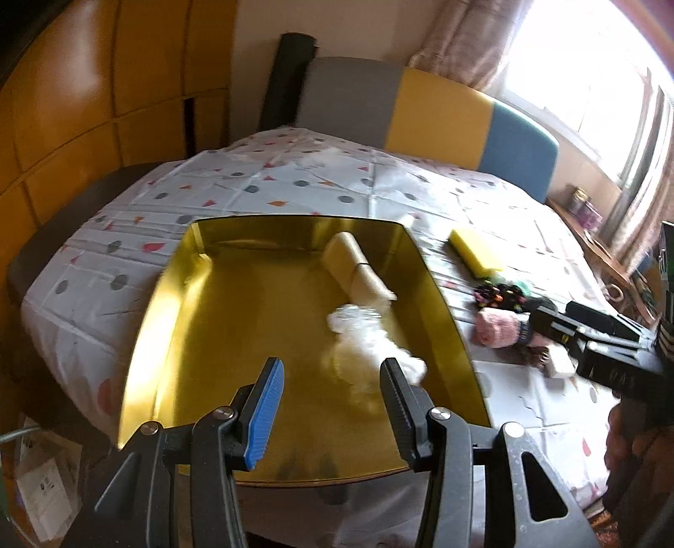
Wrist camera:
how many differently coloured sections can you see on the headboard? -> There are three.
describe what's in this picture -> A gripper points at a bed with a patterned sheet, where a large open container holds a pale rolled item and some crumpled clear plastic, with small items lying to the right and a window behind.
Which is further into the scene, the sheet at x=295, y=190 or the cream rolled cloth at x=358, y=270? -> The sheet.
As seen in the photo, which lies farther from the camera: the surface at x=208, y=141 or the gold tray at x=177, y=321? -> The surface at x=208, y=141.
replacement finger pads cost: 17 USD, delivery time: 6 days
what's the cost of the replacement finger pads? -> 17 USD
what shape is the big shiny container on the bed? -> It's roughly rectangular with rounded corners.
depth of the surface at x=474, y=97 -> Around 669 millimetres.
